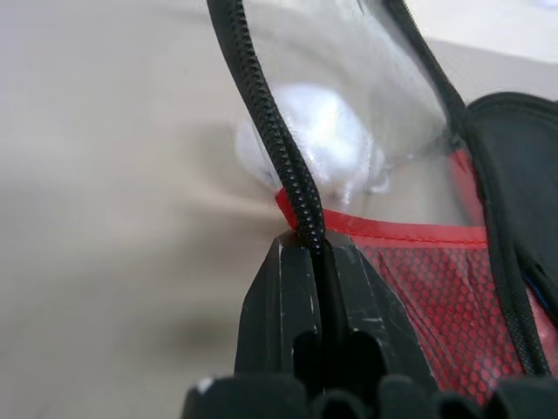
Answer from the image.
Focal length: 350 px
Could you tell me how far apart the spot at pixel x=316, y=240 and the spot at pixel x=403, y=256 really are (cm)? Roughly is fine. They're about 6 cm apart.
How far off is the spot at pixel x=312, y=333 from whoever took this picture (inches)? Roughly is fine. Roughly 2 in from the viewpoint.
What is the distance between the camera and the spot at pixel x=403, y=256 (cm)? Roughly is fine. Around 13 cm.
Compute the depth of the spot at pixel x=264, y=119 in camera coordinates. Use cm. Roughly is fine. It's 8 cm away.
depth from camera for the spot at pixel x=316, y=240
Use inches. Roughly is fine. About 3 in from the camera.
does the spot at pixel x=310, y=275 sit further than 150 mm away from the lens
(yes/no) no
